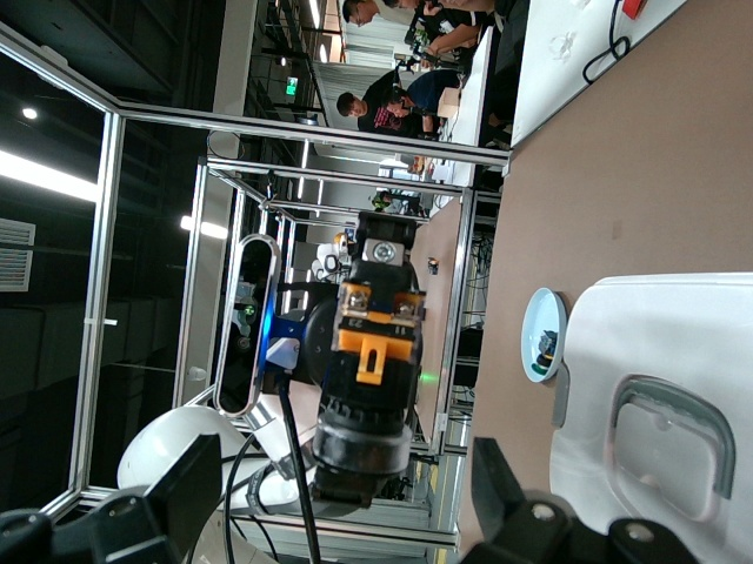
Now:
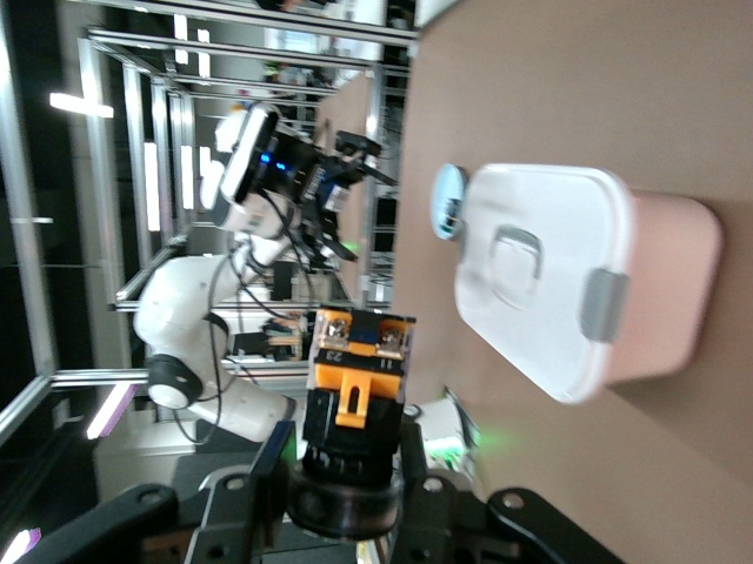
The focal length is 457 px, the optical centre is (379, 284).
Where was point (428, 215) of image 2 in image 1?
[518, 351]
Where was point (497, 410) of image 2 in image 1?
out of view
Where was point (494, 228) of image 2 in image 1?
[619, 379]
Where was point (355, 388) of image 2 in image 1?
moved
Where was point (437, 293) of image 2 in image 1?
[525, 453]
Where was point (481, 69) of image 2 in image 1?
[586, 176]
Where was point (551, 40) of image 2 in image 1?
[688, 125]
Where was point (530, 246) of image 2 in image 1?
[702, 424]
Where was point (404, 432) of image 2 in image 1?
on the gripper
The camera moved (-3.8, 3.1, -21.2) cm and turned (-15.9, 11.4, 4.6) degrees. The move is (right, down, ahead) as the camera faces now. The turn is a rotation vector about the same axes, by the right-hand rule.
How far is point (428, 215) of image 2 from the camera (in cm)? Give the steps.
Match in image 1: (518, 351)
Lens distortion: small
With the camera's turn undone = (518, 351) rotated by (15.9, -11.4, -4.6) degrees = (422, 216)
Shift in x = 422 - 428 = -6 px, too small to triangulate
Estimated depth ≈ 130.9 cm
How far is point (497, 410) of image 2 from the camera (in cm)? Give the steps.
Match in image 1: out of view, so can't triangulate
Estimated depth ≈ 90.1 cm
